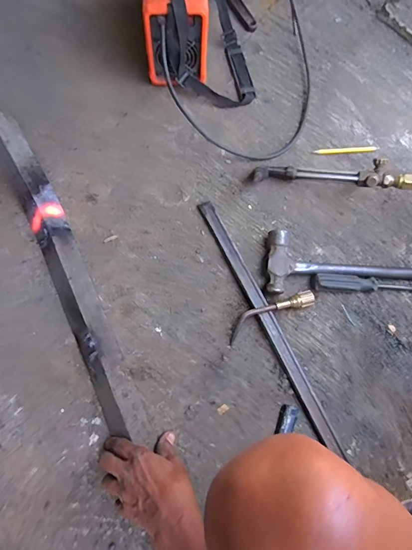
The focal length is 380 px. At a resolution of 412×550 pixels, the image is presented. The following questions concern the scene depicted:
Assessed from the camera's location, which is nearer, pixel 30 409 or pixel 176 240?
pixel 30 409

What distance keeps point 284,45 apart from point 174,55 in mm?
261

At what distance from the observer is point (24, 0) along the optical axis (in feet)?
2.59

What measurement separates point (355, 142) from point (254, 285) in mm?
354

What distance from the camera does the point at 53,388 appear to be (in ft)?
1.90

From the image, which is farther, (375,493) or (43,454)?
(43,454)

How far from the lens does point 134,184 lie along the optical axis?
0.68 meters

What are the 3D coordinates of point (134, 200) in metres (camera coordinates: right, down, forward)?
(-0.126, -0.132, 0.670)

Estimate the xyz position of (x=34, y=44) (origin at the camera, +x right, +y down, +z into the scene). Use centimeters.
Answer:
(-34.4, -46.2, 75.8)

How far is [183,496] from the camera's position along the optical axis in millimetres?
445

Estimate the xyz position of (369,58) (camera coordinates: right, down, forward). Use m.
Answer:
(0.335, -0.444, 0.775)

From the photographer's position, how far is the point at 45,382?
58.2 cm

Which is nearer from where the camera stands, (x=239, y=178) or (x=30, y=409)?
(x=30, y=409)

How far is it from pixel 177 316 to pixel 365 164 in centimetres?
45.2

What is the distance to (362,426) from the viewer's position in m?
0.59

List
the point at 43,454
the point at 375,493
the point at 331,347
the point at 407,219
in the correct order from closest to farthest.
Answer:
1. the point at 375,493
2. the point at 43,454
3. the point at 331,347
4. the point at 407,219

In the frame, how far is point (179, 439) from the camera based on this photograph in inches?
22.25

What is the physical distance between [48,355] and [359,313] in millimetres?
514

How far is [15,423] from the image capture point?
562mm

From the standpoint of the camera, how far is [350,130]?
730 millimetres

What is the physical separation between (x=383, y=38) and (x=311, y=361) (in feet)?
2.24

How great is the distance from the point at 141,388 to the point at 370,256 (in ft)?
1.47

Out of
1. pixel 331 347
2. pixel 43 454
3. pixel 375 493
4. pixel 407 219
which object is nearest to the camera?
pixel 375 493
